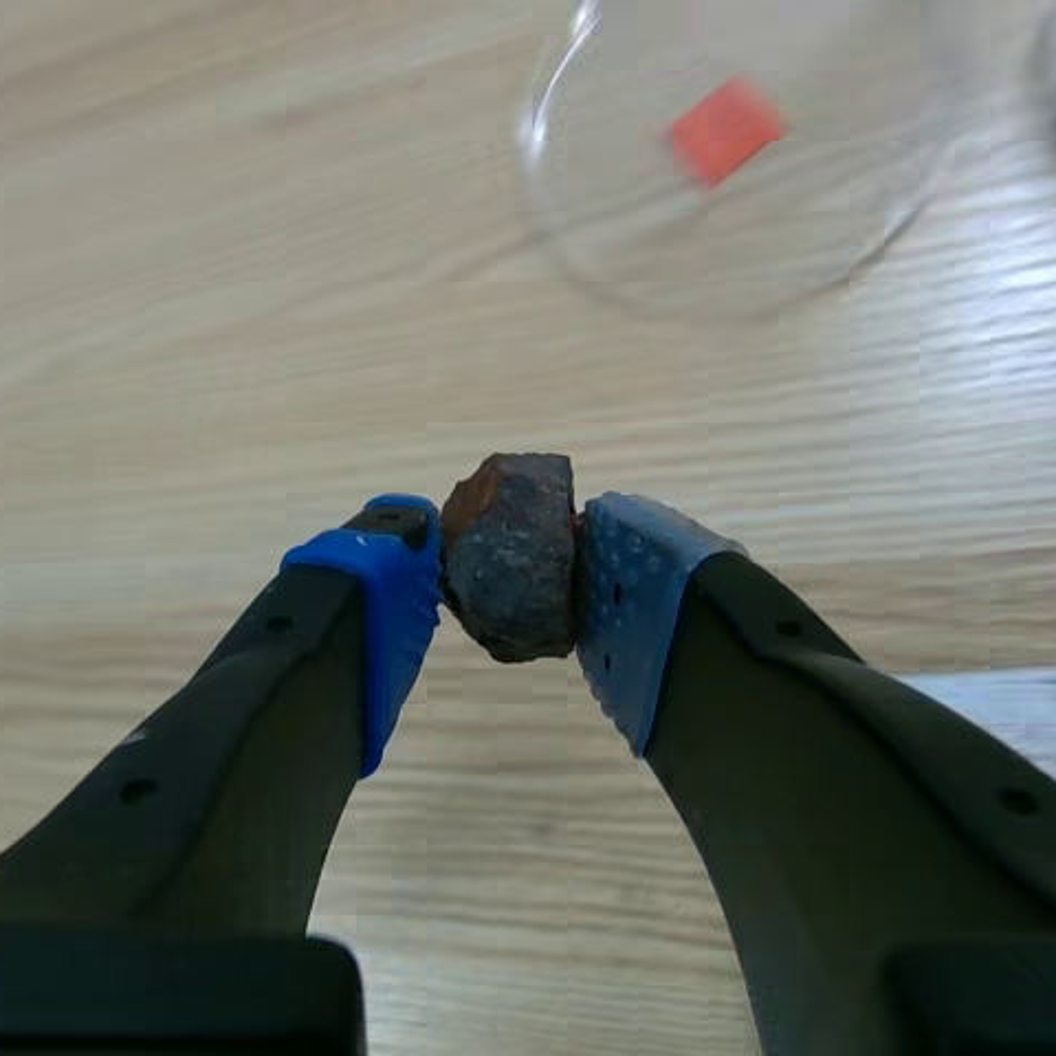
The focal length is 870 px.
Along its longest axis, the mineral measures 0.034 metres.
The width across the mineral works out to 0.020 metres.
The estimated depth of the mineral from the camera is 0.131 metres.
